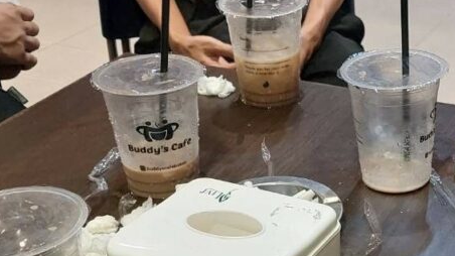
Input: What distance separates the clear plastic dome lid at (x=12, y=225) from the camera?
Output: 82.8cm
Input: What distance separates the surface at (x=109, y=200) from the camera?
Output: 100.9cm
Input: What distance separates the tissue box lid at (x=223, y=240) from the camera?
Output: 77.2cm
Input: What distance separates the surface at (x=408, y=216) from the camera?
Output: 97.3cm
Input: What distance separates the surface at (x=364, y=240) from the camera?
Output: 93.9cm
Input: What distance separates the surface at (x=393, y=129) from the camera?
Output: 99.3cm
